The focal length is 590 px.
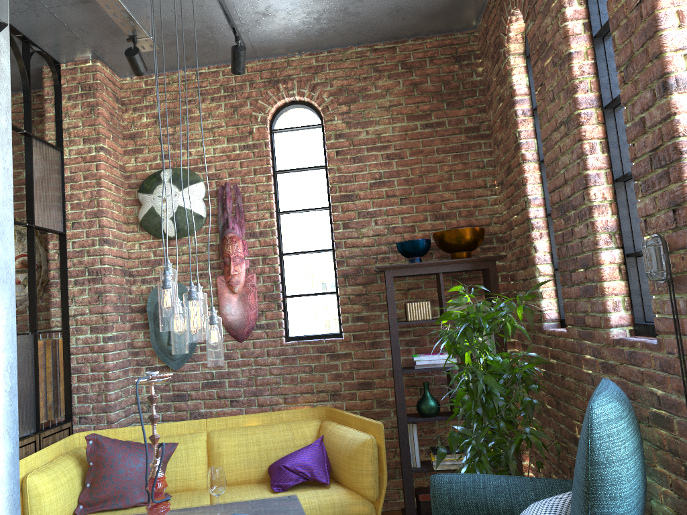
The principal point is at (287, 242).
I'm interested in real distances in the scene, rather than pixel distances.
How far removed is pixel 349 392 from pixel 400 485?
0.69 metres

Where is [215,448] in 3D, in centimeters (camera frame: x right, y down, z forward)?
(-46, 131, 377)

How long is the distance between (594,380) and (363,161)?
7.12 feet

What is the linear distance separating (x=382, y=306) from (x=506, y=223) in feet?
3.23

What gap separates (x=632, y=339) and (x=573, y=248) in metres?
0.59

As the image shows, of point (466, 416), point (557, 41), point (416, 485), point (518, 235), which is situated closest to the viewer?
point (557, 41)

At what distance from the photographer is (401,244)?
3778mm

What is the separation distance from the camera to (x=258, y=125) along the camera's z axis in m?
4.36

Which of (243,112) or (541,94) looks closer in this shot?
(541,94)

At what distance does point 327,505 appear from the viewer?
10.7 feet

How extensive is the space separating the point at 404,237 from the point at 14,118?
3.15m

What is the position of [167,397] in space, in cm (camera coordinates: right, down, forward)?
(-86, 112, 423)

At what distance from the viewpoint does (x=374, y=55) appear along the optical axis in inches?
169

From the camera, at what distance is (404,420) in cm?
366

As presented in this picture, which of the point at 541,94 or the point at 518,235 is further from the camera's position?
the point at 518,235

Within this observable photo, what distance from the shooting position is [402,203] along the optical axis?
415cm

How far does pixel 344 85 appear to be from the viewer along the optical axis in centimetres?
430

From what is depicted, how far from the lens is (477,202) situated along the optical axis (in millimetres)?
4079

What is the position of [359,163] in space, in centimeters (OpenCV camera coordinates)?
(51, -56, 423)

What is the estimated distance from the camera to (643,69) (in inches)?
74.7

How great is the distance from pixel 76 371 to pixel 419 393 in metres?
2.32

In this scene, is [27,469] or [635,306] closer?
[635,306]

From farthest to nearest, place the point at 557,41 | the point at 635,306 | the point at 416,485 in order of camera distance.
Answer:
the point at 416,485, the point at 557,41, the point at 635,306
